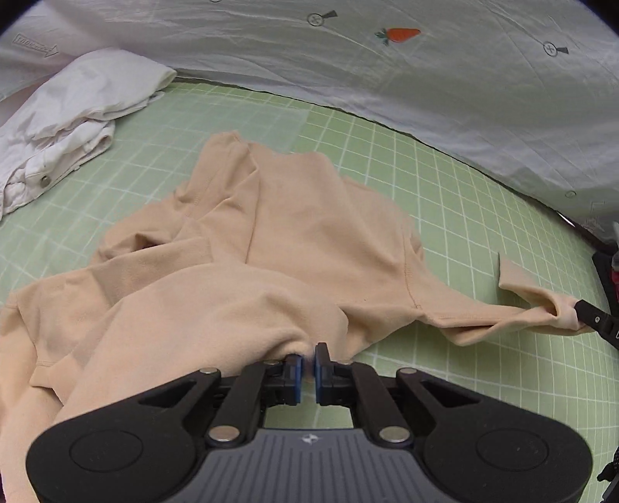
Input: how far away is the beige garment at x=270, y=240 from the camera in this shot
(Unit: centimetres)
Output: 25.5
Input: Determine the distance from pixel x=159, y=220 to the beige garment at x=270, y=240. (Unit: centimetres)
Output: 10.6
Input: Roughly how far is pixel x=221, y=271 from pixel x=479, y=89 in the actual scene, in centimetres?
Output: 50.6
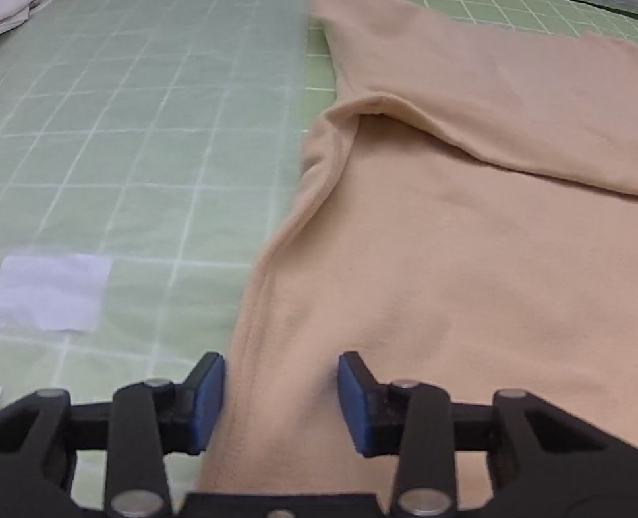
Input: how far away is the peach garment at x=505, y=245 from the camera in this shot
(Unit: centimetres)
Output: 21.0
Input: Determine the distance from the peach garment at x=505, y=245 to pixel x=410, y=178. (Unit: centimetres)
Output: 5.7
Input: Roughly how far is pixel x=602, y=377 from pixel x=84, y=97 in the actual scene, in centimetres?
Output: 33.1
